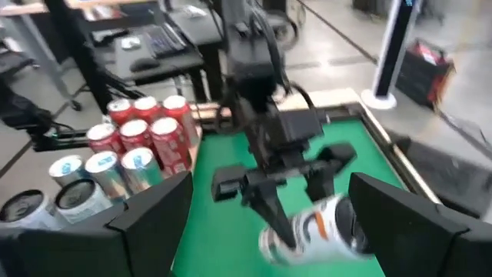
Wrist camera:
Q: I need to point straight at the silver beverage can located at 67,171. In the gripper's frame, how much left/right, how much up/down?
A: left by 0.319 m / down by 0.142 m
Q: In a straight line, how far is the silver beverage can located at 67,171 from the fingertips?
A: 0.444 m
